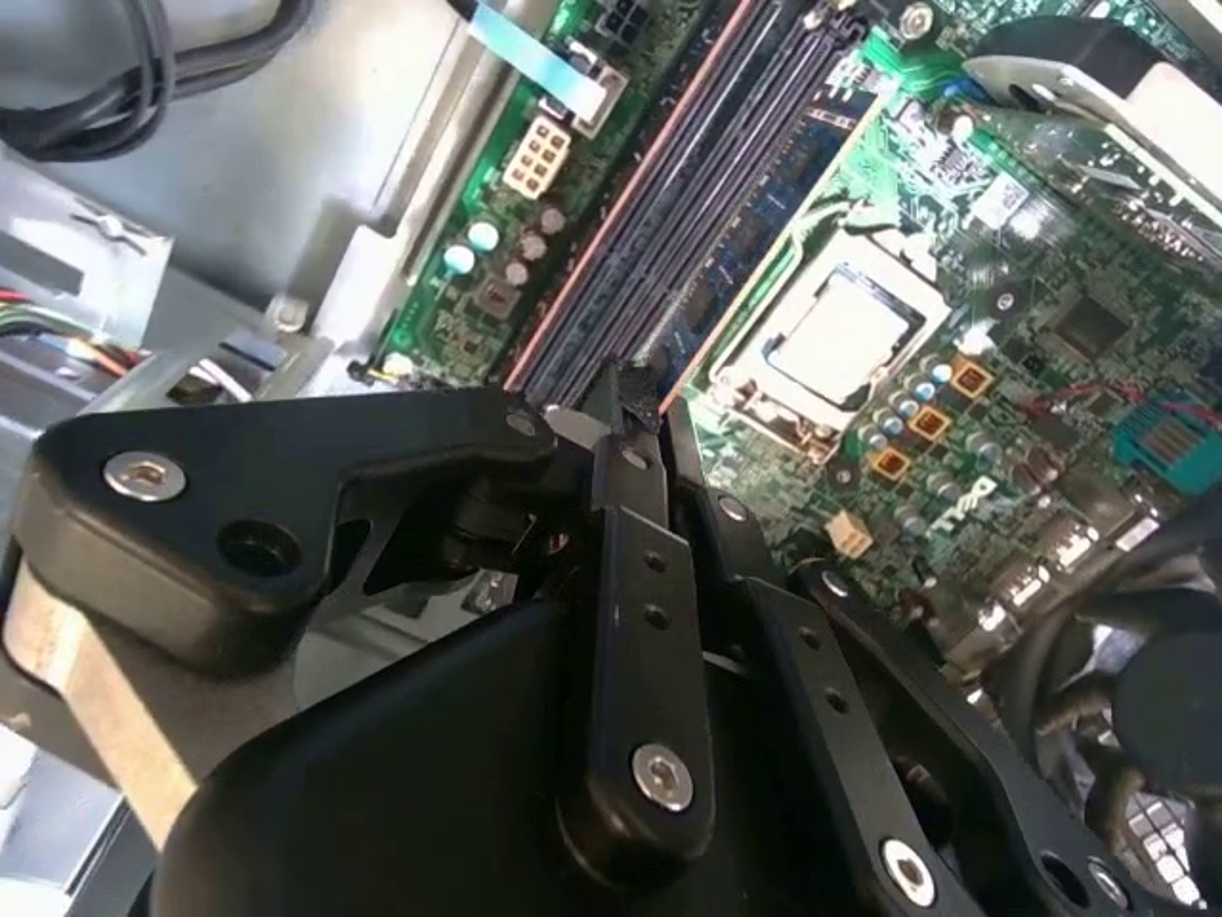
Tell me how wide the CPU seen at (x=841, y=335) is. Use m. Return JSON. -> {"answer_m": 0.036}
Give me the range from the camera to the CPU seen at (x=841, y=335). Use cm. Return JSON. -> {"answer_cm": 23.0}
